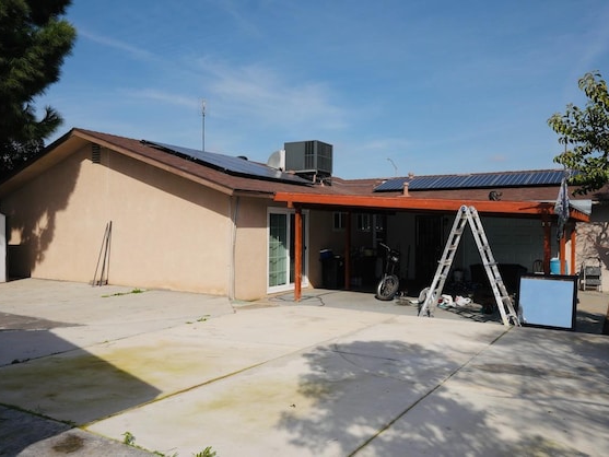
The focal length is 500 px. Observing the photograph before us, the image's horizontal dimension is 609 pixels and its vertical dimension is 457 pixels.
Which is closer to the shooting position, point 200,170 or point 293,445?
point 293,445

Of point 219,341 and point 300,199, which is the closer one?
point 219,341

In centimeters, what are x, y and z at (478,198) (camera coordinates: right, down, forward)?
(541, -94, 1565)

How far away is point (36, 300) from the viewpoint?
11.0 meters

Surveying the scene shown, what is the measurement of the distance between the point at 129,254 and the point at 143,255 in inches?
21.8

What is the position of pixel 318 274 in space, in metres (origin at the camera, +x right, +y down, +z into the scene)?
(0.40, 1.29, 13.97)

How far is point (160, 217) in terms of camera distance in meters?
12.5

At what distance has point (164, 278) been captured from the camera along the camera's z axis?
12442 millimetres

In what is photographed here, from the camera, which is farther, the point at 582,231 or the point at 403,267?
the point at 403,267

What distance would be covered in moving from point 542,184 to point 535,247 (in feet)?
7.05

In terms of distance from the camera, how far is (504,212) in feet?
30.3

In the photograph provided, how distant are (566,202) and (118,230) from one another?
1062cm

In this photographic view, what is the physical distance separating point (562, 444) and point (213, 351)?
13.9ft

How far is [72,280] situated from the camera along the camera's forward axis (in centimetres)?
1428

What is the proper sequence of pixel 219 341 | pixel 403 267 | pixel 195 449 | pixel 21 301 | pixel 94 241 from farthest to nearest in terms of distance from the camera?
pixel 403 267 → pixel 94 241 → pixel 21 301 → pixel 219 341 → pixel 195 449

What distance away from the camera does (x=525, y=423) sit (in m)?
4.23

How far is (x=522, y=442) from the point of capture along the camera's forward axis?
3.86 metres

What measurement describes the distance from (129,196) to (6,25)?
5.43 m

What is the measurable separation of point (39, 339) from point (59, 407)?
3143 millimetres

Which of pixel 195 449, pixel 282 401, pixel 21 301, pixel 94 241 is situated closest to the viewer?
pixel 195 449

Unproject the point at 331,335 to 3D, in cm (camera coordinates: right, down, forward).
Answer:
(42, 165, 776)

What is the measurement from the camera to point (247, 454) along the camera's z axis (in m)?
3.65

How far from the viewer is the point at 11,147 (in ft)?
62.2
